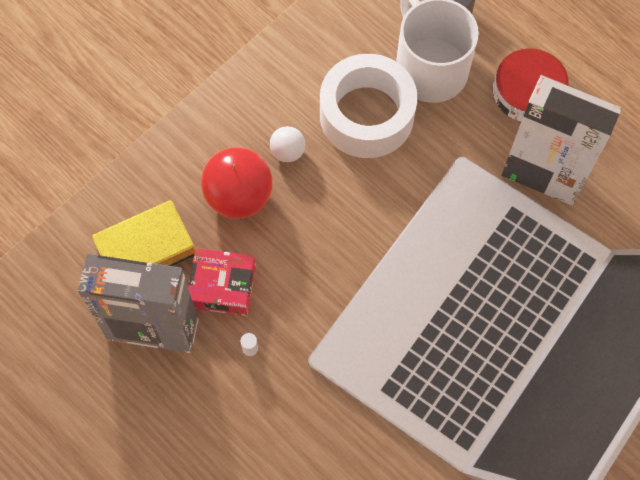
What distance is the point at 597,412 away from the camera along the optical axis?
1084 mm

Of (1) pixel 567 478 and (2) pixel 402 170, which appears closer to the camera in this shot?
(1) pixel 567 478

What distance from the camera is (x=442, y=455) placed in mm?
1186

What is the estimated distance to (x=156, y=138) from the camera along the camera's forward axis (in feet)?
4.365

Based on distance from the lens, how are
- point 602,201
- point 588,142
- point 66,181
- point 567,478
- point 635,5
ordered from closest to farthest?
point 567,478, point 588,142, point 602,201, point 66,181, point 635,5

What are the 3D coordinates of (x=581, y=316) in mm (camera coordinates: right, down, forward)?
(281, 82, 1220)

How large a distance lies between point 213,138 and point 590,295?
0.466 metres

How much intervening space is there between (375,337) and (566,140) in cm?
29.1

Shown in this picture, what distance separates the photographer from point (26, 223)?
2.028m

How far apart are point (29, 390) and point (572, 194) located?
0.636m

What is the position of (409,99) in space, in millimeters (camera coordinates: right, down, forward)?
(102, -161, 1297)

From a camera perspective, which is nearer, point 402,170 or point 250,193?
point 250,193

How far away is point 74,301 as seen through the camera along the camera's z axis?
1.257 metres

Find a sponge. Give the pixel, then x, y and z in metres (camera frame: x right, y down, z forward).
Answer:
(148, 238), at (-0.190, -0.002, 1.254)

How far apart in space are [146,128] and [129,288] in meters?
1.054

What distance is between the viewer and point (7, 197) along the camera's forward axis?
2046 millimetres

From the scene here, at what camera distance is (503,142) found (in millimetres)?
1331

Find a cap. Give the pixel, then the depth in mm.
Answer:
[249,344], 1209 mm

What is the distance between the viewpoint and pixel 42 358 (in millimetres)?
1234
